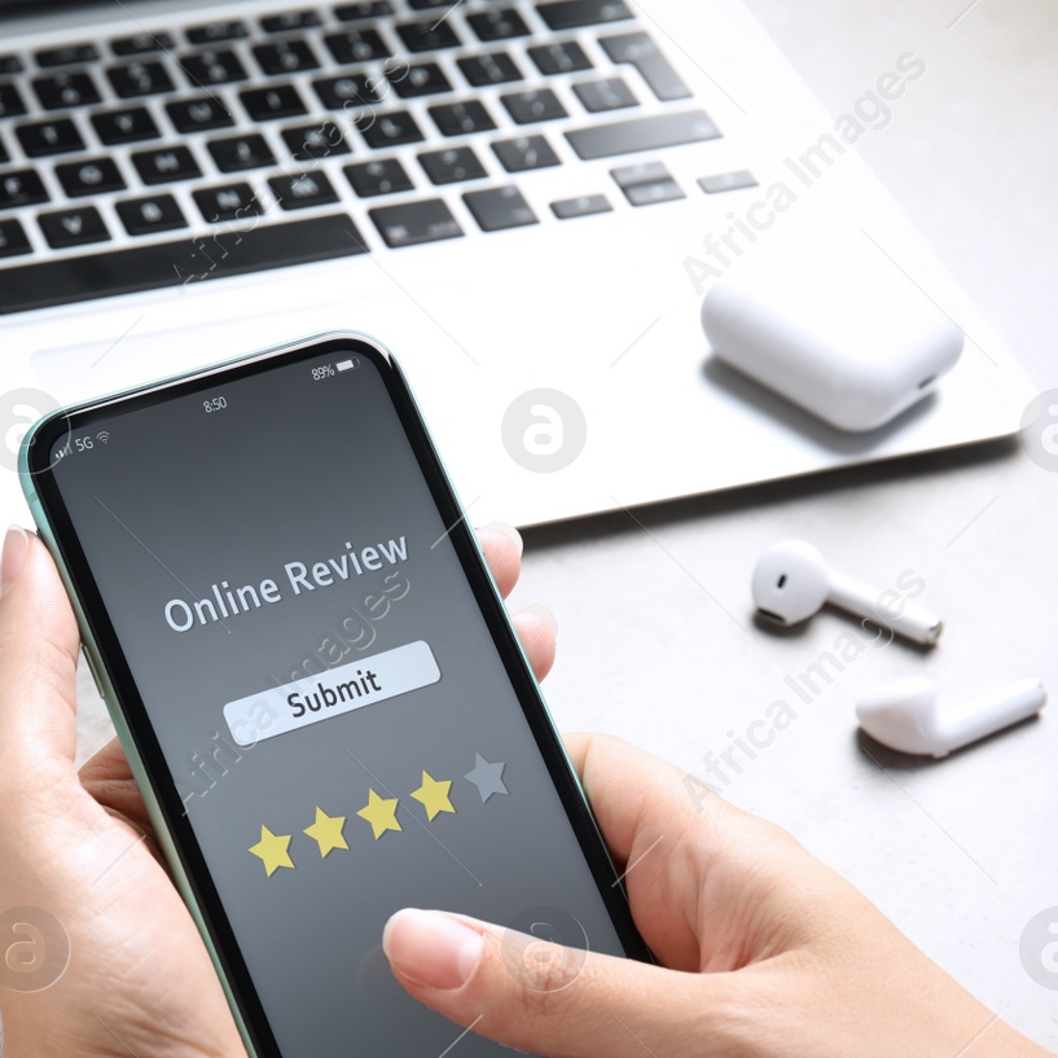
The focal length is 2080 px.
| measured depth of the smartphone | 37.5 centimetres |
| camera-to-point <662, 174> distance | 48.6 centimetres |
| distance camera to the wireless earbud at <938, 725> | 40.6 centimetres |
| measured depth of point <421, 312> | 45.9 centimetres |
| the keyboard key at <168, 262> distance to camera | 46.1 centimetres |
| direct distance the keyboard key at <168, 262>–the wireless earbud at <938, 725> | 19.2 centimetres |
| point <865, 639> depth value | 42.8 centimetres |
